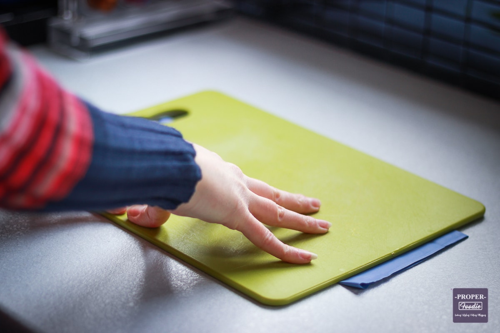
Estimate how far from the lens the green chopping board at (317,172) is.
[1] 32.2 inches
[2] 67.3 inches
[1] 32.2 inches

